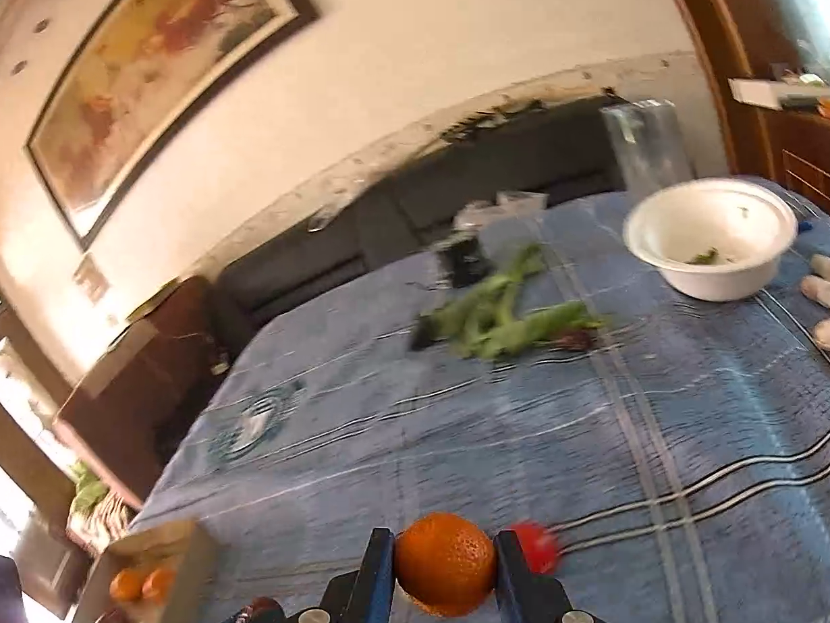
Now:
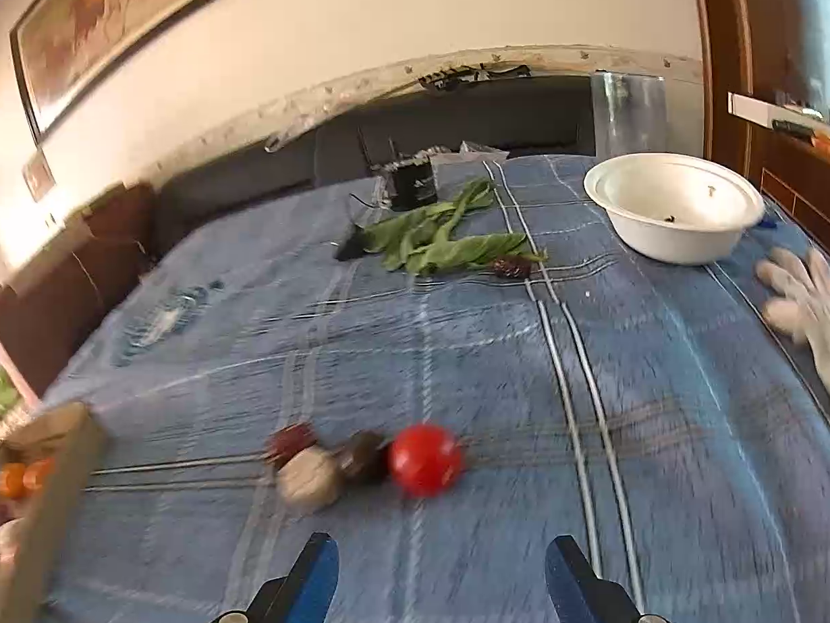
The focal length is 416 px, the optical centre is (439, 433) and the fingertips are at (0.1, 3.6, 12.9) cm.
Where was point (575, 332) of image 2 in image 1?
[644, 404]
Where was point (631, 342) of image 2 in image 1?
[696, 405]
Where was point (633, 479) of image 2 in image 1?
[708, 542]
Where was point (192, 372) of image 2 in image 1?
[295, 481]
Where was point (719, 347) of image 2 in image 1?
[778, 389]
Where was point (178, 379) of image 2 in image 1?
[282, 489]
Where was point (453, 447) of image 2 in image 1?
[549, 536]
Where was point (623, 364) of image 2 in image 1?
[691, 430]
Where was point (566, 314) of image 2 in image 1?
[633, 387]
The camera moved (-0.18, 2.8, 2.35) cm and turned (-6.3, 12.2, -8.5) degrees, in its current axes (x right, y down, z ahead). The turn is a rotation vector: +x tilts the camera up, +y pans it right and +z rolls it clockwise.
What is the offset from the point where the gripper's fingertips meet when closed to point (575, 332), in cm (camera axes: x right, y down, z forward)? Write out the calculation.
Match in image 1: (644, 404)
Lens distortion: too large to triangulate
Depth by eye ≈ 21.4 cm
Right of the camera ≈ 7.5 cm
Down from the camera ≈ -5.5 cm
Offset = (right, down, depth) − fingertips = (7.5, -5.5, 21.4) − (0.1, 3.6, 12.9) = (7.4, -9.1, 8.5) cm
Between the fingers? no
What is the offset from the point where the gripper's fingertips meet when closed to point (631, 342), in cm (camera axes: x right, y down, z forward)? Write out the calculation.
Match in image 1: (696, 405)
Lens distortion: too large to triangulate
Depth by eye ≈ 20.5 cm
Right of the camera ≈ 10.5 cm
Down from the camera ≈ -5.0 cm
Offset = (right, down, depth) − fingertips = (10.5, -5.0, 20.5) − (0.1, 3.6, 12.9) = (10.4, -8.6, 7.6) cm
Between the fingers? no
